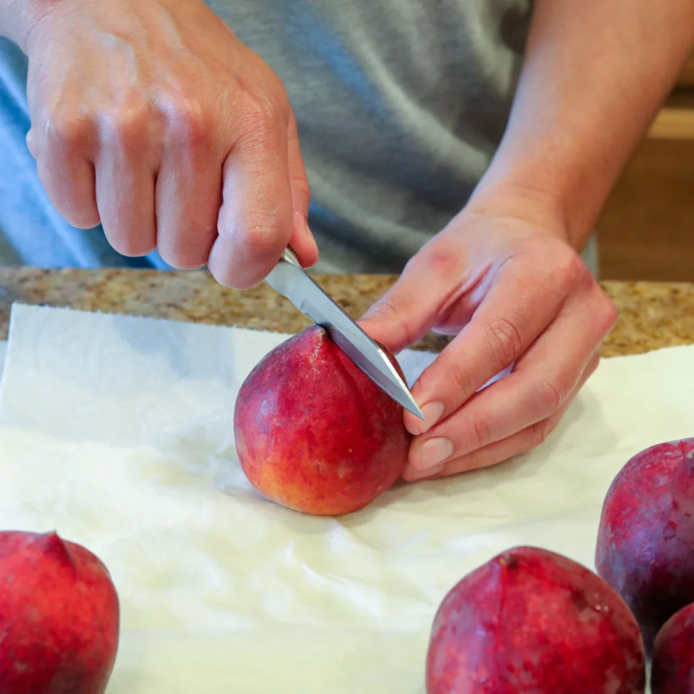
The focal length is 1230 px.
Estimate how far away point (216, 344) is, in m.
0.550
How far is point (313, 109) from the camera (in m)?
0.617
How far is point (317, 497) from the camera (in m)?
0.463
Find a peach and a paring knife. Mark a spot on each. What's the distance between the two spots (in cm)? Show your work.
Peach: pixel (317, 428), depth: about 45.5 cm
Paring knife: pixel (339, 328), depth: about 45.5 cm
Difference across the image: about 3.8 cm
Depth difference = 45.5 - 45.5 = 0.0 cm
Straight-line distance = sqrt(difference across the image^2 + depth difference^2) = sqrt(3.8^2 + 0.0^2) = 3.8 cm
